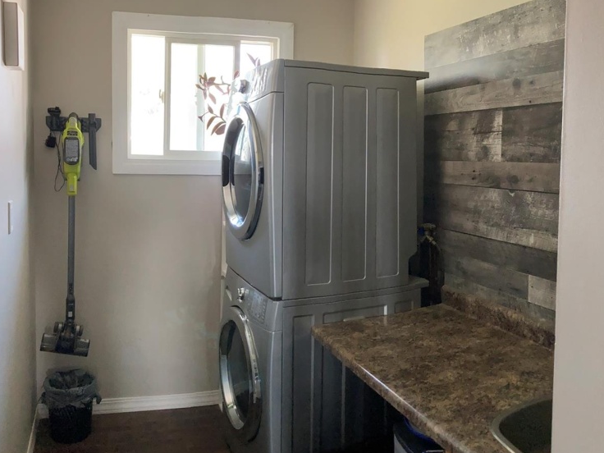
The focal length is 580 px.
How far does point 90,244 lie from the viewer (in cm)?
295

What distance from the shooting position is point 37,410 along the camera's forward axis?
115 inches

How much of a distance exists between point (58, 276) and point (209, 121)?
3.65 ft

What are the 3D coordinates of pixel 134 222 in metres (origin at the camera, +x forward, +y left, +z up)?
(2.99, 0.86, 0.02)

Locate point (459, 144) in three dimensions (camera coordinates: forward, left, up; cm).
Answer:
(222, -61, 31)

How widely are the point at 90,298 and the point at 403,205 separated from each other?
1729 mm

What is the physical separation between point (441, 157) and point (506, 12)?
598 mm

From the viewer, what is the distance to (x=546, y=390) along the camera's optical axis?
4.84 feet

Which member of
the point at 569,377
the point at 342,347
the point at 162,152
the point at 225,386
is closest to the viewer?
the point at 569,377

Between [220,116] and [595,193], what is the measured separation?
263cm

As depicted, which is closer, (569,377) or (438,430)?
(569,377)

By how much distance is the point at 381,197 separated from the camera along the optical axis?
215 centimetres

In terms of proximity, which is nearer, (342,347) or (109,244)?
(342,347)

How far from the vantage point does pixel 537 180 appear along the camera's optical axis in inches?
72.3

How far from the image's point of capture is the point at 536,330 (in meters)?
1.86

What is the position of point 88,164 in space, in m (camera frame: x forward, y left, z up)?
(2.89, 1.07, 0.31)

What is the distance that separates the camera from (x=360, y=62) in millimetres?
3110

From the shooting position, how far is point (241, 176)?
2.32 metres

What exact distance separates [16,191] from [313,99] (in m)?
1.23

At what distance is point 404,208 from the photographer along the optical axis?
219 centimetres

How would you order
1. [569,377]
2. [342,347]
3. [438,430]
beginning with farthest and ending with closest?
[342,347] → [438,430] → [569,377]

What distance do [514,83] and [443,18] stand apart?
21.3 inches

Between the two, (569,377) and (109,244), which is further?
(109,244)
